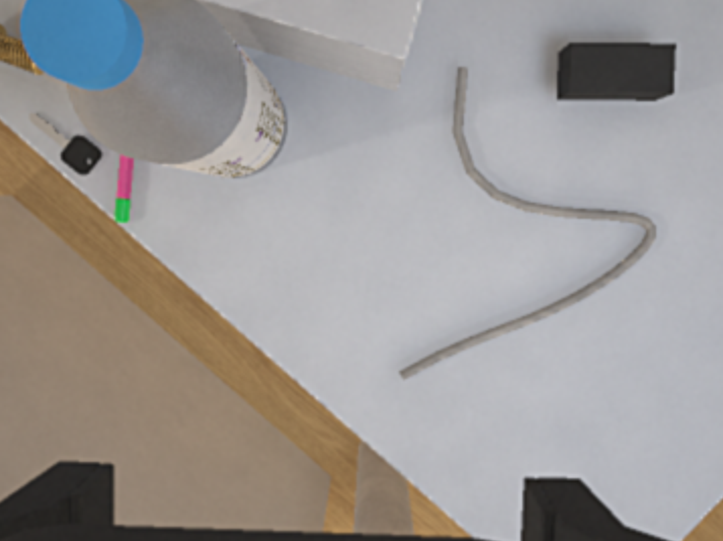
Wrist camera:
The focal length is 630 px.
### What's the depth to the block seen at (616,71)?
Seen from the camera, the block seen at (616,71) lies at a depth of 0.348 m.

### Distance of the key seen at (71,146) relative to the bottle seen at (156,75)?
Going straight from the bottle seen at (156,75) to the key seen at (71,146) covers 0.207 m.

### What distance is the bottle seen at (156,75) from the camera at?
The estimated depth of the bottle seen at (156,75) from the camera is 0.203 m.

